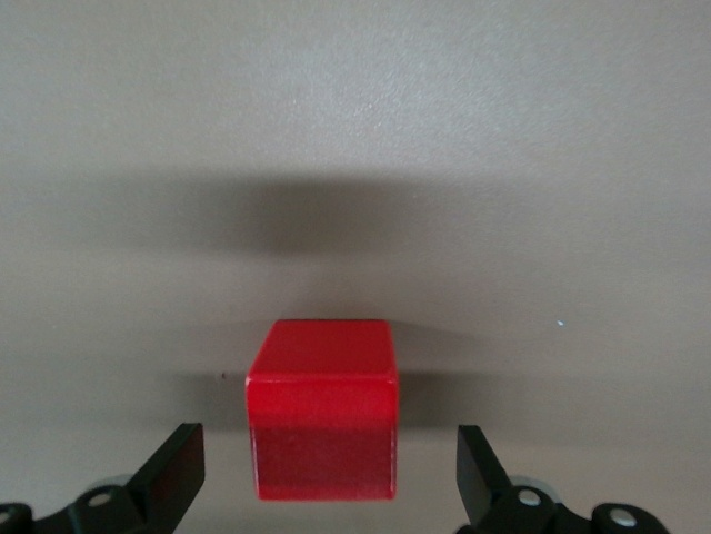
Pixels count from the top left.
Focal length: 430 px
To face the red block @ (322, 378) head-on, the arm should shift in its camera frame up.
